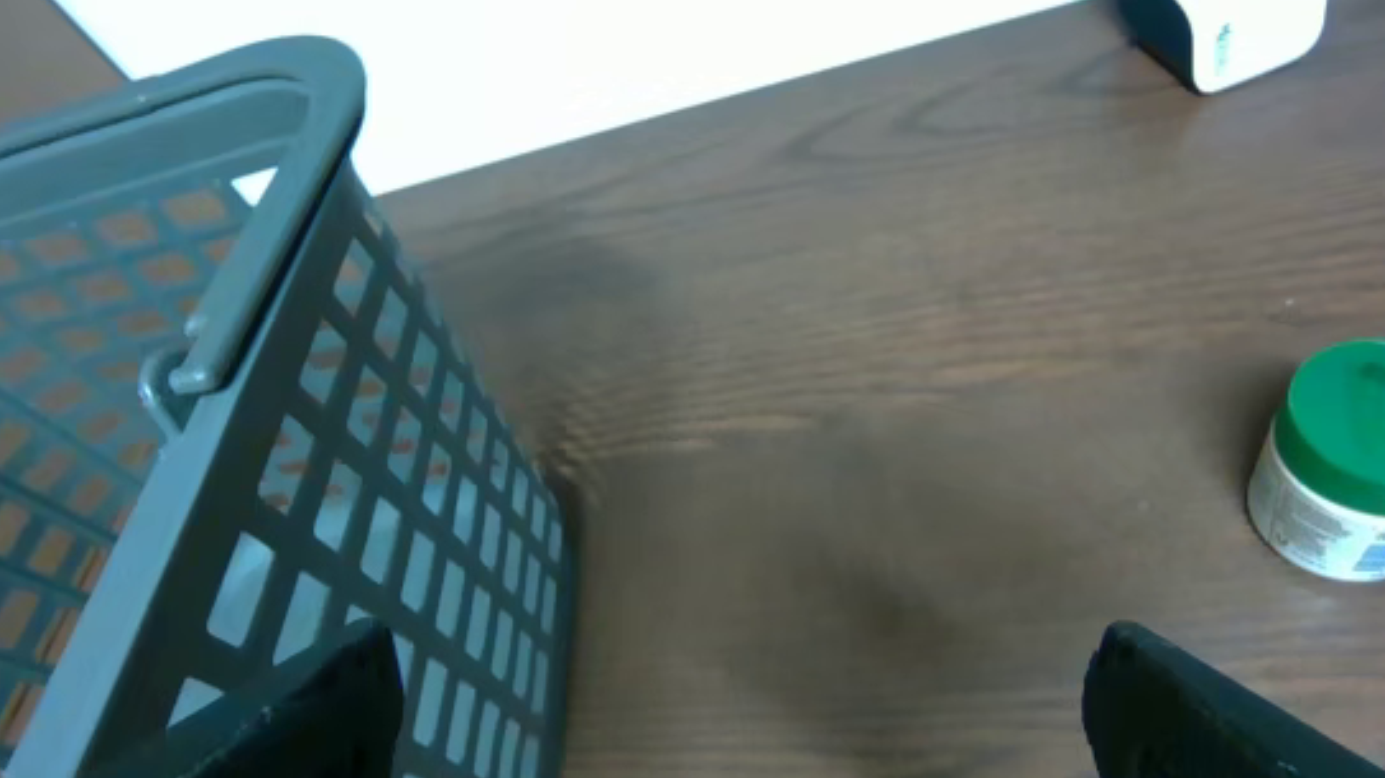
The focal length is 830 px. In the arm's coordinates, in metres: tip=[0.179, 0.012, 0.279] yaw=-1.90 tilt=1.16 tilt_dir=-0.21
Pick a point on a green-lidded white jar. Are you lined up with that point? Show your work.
Green-lidded white jar: at (1383, 445)
Spot straight below the gripper: below the image
Error right in the image ~ 0.186 m
Error up in the image ~ 0.133 m
Image right, in the arm's axes = (cos(yaw), sin(yaw)) = (cos(-1.90), sin(-1.90)) = (-0.323, -0.946)
Image up, in the arm's axes = (-sin(yaw), cos(yaw)) = (0.946, -0.323)
Move = error right * image right + error up * image up = 0.186 * (-0.323, -0.946) + 0.133 * (0.946, -0.323) = (0.066, -0.219) m
Target = tip + move = (0.179, 0.012) + (0.066, -0.219) = (0.245, -0.207) m
Length of the move = sqrt(0.066**2 + (-0.219)**2) = 0.229 m
Lined up (within 0.02 m)? 0.229 >= 0.02, so no
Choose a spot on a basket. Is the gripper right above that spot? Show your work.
Basket: at (154, 243)
Spot straight below the gripper: below the image
Error right in the image ~ -0.274 m
Error up in the image ~ 0.230 m
Image right, in the arm's axes = (cos(yaw), sin(yaw)) = (cos(-1.90), sin(-1.90)) = (-0.323, -0.946)
Image up, in the arm's axes = (-sin(yaw), cos(yaw)) = (0.946, -0.323)
Move = error right * image right + error up * image up = -0.274 * (-0.323, -0.946) + 0.230 * (0.946, -0.323) = (0.306, 0.185) m
Target = tip + move = (0.179, 0.012) + (0.306, 0.185) = (0.485, 0.197) m
Length of the move = sqrt(0.306**2 + 0.185**2) = 0.358 m
Lined up (within 0.02 m)? 0.358 >= 0.02, so no
